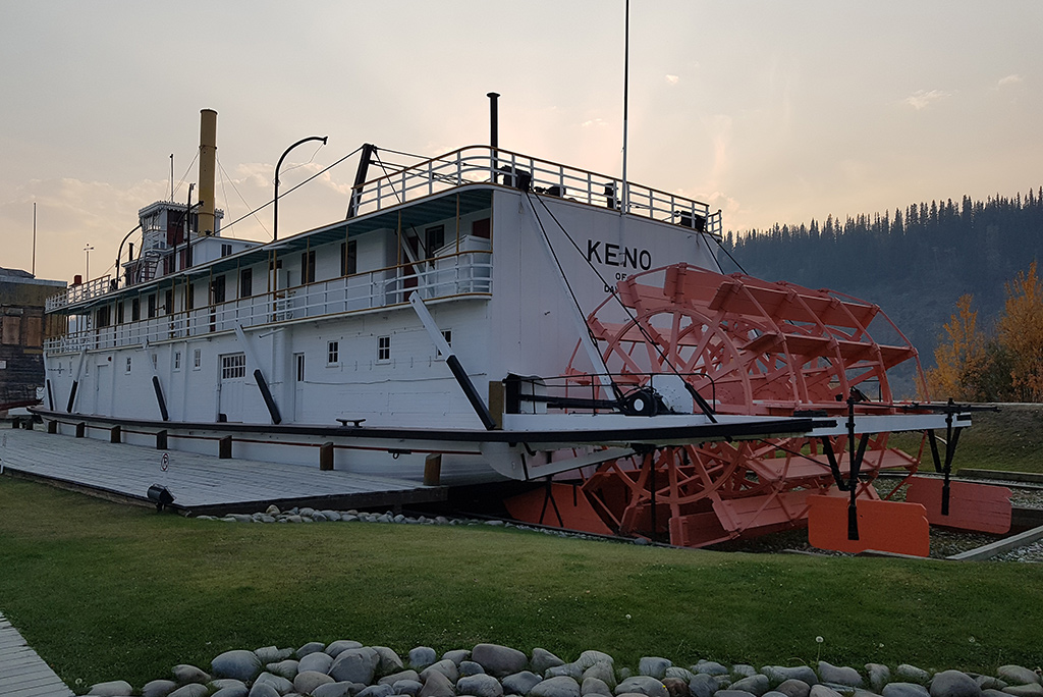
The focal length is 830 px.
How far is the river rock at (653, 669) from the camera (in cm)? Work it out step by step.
Edges: (639, 659), (671, 666)
True span ≈ 17.3 cm
Apparent span = sqrt((671 - 639)^2 + (666 - 659)^2) = 33 px
Distance from the camera = focal length * true span / apparent span = 830 * 17.3 / 33 = 435.1 cm
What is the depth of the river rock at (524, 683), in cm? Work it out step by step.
Edges: (503, 690), (542, 678)
True span ≈ 20.9 cm
Apparent span = sqrt((542 - 503)^2 + (690 - 678)^2) = 41 px
Distance from the camera = focal length * true span / apparent span = 830 * 20.9 / 41 = 423.1 cm
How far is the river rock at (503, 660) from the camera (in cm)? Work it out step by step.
Edges: (471, 652), (528, 666)
True span ≈ 31.8 cm
Apparent span = sqrt((528 - 471)^2 + (666 - 652)^2) = 59 px
Distance from the camera = focal length * true span / apparent span = 830 * 31.8 / 59 = 447.4 cm
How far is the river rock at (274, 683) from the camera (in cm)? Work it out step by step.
Edges: (256, 679), (293, 690)
True span ≈ 19.7 cm
Apparent span = sqrt((293 - 256)^2 + (690 - 679)^2) = 39 px
Distance from the camera = focal length * true span / apparent span = 830 * 19.7 / 39 = 419.3 cm
